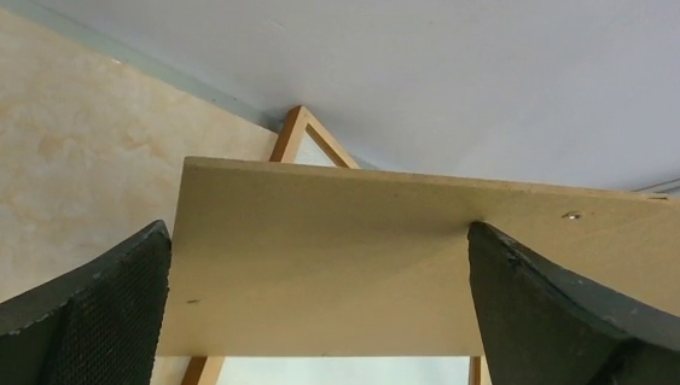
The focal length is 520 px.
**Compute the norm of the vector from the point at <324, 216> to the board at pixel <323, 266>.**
1.4 in.

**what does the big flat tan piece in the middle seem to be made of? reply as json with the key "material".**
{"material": "wood fiberboard, like mdf"}

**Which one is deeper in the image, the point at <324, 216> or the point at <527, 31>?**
The point at <527, 31>.

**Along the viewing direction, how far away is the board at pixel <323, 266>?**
6.7 in.

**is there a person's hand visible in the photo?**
no, there isn't one

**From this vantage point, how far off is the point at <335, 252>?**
6.4 in.

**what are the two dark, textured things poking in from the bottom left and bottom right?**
they look like the fingers of the gripper.

